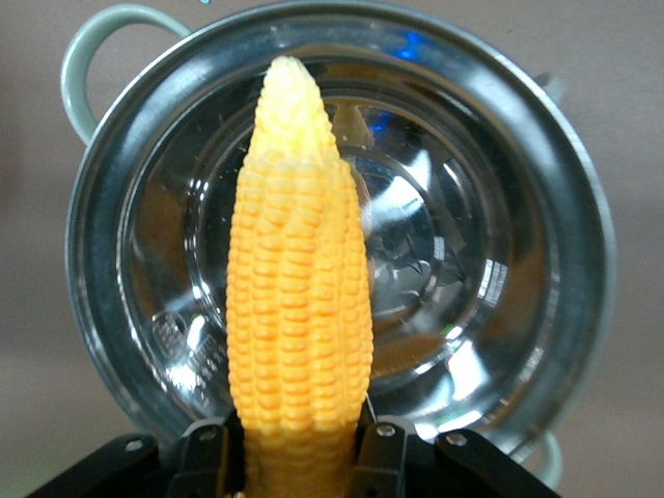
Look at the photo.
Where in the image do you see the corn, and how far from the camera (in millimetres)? (299, 301), 115 millimeters
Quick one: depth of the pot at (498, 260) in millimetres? 209
